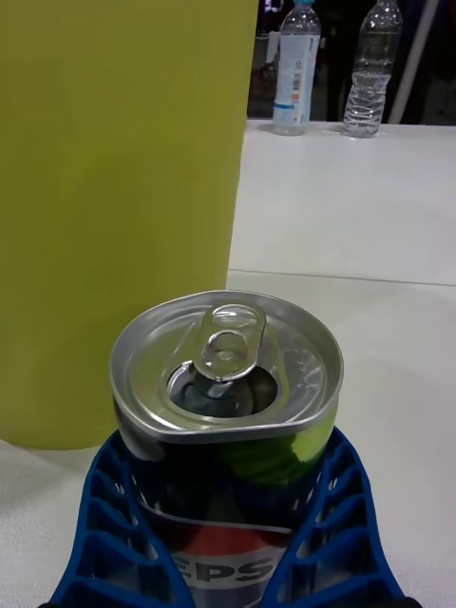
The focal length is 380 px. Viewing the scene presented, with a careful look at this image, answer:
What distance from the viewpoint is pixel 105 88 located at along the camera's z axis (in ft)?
0.307

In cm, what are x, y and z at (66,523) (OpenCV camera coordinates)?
(-6.5, 9.0, 15.2)

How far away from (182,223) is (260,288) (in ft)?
0.534

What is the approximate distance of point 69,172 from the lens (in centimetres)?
10.1

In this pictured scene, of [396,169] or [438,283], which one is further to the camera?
[396,169]

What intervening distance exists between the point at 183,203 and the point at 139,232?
18mm

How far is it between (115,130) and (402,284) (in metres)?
0.260

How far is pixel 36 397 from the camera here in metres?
0.155

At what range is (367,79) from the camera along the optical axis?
621mm

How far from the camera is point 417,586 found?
0.441 ft

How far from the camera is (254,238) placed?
35.5 cm

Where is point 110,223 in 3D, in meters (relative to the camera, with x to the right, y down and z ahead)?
(-0.035, -0.025, 0.114)

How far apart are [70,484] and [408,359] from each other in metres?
0.198

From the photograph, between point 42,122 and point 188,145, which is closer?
point 42,122

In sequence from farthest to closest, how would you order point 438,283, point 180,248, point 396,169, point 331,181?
point 396,169
point 331,181
point 438,283
point 180,248

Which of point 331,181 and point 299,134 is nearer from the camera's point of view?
point 331,181

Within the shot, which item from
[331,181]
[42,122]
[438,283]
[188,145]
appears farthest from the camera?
[331,181]

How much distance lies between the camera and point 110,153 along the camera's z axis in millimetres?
102

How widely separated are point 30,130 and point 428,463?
203 mm

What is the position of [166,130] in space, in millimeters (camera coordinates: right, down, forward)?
(-17, -51, 108)

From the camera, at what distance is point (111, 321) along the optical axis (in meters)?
0.136

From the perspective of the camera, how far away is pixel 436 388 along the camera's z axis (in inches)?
8.24

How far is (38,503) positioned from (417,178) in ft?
1.812
